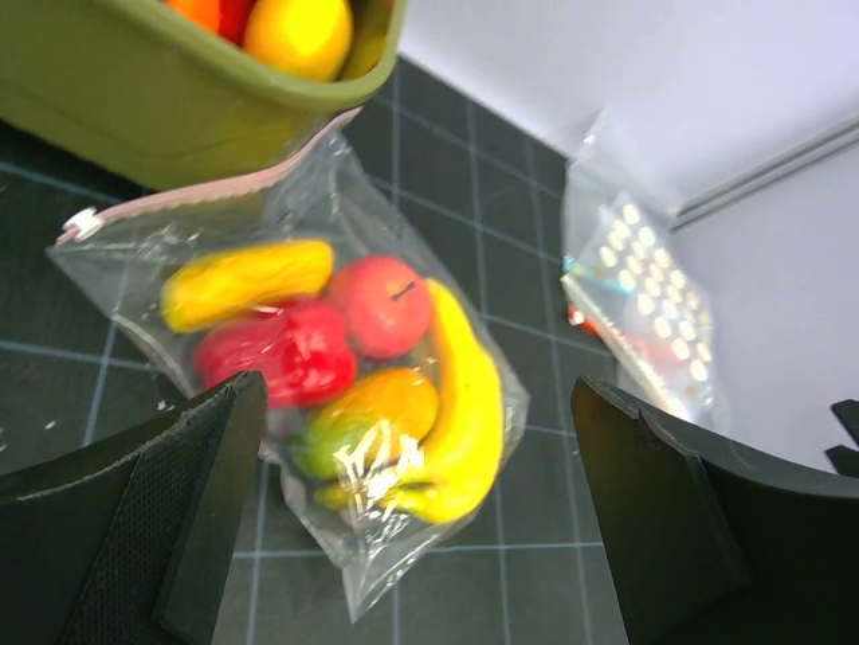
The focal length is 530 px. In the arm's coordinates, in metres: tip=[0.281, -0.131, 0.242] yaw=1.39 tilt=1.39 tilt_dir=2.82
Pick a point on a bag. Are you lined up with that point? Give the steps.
Bag: pixel (357, 565)
Spot straight below the gripper: (188, 495)
Error right in the picture ≈ 0.091 m
Error up in the picture ≈ -0.038 m
Picture right, in the arm's axes = (cos(yaw), sin(yaw)) = (cos(1.39), sin(1.39)) = (0.180, 0.984)
Picture up, in the arm's axes = (-sin(yaw), cos(yaw)) = (-0.984, 0.180)
Move = error right · picture right + error up · picture up = 0.091 · (0.180, 0.984) + (-0.038) · (-0.984, 0.180) = (0.054, 0.083) m
Goal = tip + move = (0.281, -0.131) + (0.054, 0.083) = (0.335, -0.048) m
Distance to move = √(0.054² + 0.083²) = 0.099 m
Lined up (within 0.02 m)? 0.099 ≥ 0.02, so no
